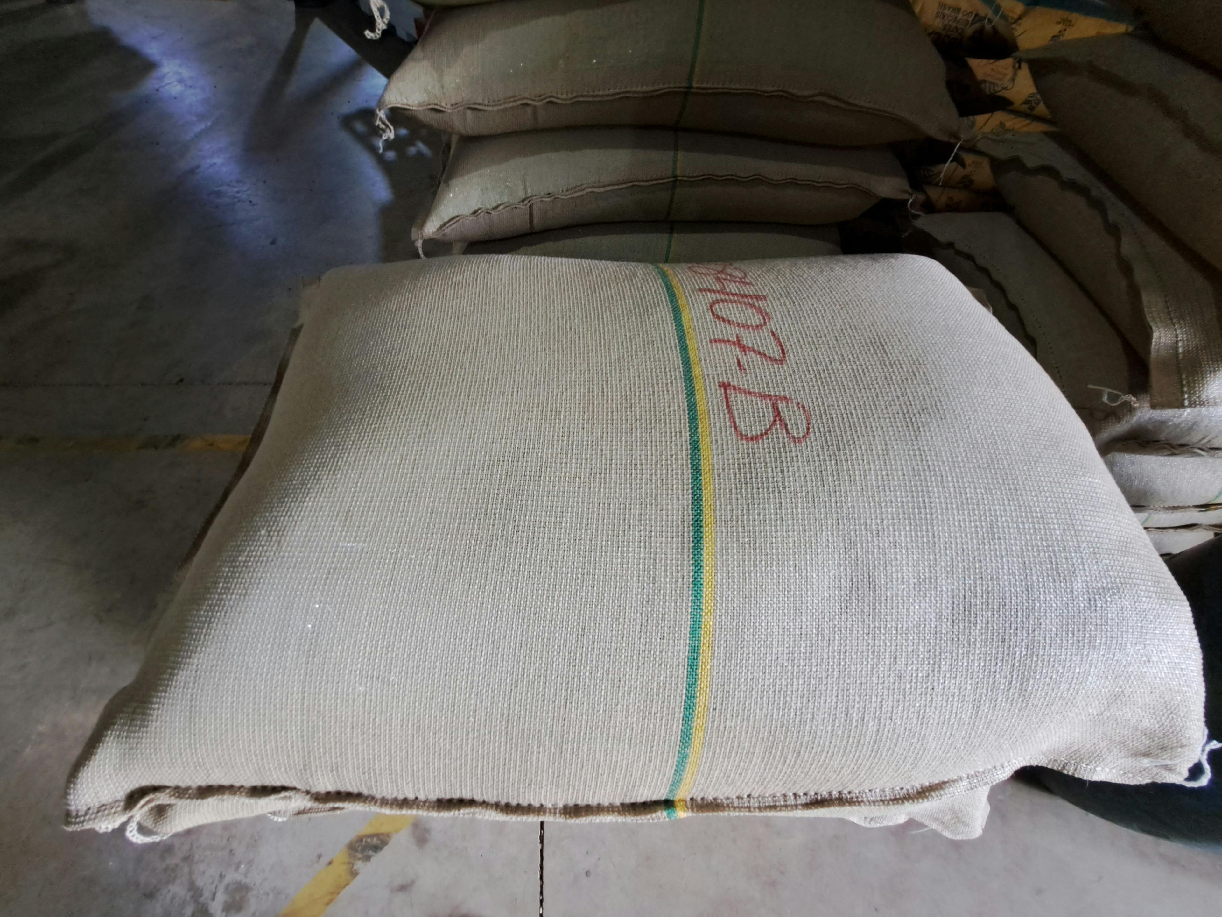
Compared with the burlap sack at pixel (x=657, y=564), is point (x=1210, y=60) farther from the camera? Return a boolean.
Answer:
true
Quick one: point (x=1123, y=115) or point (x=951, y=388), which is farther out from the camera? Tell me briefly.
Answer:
Point (x=1123, y=115) is more distant.
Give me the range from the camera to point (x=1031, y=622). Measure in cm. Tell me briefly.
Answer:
Estimated at 56.9 cm.
